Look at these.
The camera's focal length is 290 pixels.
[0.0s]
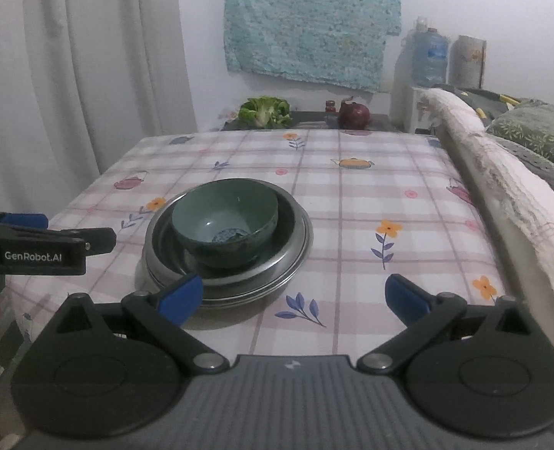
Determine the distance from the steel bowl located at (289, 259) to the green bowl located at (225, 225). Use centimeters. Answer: 11.3 cm
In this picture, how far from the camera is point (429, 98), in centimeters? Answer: 74.0 cm
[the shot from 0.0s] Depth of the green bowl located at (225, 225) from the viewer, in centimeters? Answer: 34.4 cm
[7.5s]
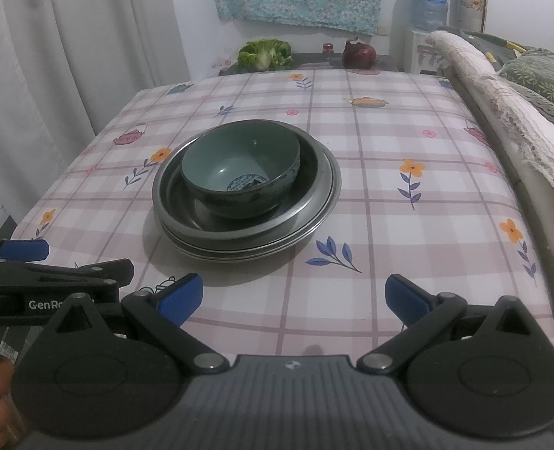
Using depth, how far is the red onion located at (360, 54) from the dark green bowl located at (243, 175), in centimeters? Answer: 56.8 cm
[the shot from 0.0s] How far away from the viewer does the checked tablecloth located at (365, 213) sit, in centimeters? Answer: 38.4 cm
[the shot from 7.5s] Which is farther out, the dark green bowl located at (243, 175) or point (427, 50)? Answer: point (427, 50)
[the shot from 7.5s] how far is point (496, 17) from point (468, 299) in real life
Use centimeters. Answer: 223.0 cm
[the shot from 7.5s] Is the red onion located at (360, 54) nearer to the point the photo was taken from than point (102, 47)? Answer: yes
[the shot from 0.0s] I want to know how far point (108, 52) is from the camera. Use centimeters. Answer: 122.9 cm
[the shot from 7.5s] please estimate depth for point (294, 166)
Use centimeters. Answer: 24.2 cm
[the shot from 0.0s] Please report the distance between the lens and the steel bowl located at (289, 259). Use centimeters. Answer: 26.3 cm
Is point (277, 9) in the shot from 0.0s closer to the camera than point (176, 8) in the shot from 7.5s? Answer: no
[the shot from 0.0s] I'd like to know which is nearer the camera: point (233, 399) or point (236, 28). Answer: point (233, 399)
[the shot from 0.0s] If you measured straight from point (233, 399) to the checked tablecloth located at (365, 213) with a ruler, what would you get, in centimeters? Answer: 36.5 cm
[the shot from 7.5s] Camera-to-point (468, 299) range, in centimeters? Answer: 20.3 cm
